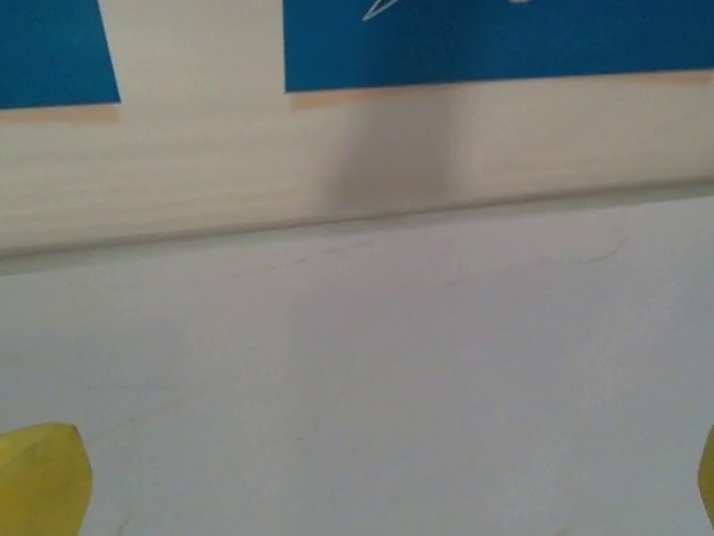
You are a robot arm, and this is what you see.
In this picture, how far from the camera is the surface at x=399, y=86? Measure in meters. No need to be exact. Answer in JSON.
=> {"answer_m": 0.50}
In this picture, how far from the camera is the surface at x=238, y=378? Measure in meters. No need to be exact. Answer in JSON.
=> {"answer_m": 0.45}
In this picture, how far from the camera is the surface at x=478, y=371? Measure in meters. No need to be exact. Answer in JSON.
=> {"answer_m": 0.46}
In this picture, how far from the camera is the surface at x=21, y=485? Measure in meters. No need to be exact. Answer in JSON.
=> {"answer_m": 0.08}
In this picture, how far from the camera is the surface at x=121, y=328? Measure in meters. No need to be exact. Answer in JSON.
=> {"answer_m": 0.47}
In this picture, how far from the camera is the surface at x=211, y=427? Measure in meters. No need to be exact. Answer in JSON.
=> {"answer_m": 0.42}
